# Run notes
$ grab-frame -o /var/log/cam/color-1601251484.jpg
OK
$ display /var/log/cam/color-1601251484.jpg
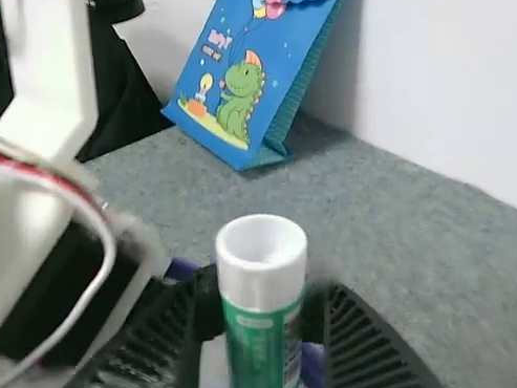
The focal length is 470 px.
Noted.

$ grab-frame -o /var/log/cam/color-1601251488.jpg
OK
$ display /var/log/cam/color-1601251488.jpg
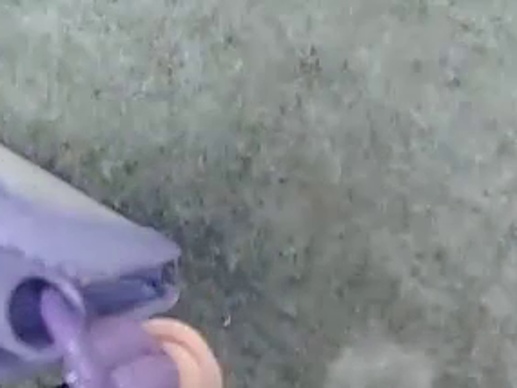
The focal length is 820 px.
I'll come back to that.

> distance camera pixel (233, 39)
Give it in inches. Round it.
12 inches
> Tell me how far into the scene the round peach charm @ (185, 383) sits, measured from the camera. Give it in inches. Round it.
5 inches
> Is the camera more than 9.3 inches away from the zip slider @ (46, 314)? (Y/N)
N
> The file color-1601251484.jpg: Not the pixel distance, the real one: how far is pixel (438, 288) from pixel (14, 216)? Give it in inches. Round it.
14 inches
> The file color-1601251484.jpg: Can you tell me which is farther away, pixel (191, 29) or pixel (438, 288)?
pixel (191, 29)
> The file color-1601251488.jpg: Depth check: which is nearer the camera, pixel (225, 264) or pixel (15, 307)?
pixel (15, 307)
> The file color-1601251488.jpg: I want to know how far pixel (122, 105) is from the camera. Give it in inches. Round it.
11 inches
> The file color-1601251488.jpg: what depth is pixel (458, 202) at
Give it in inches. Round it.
11 inches
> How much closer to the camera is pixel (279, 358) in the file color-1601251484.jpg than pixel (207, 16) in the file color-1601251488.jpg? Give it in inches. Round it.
7 inches
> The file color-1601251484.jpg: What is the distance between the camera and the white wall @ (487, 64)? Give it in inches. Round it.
17 inches
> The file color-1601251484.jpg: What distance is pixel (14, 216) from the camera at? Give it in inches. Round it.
6 inches
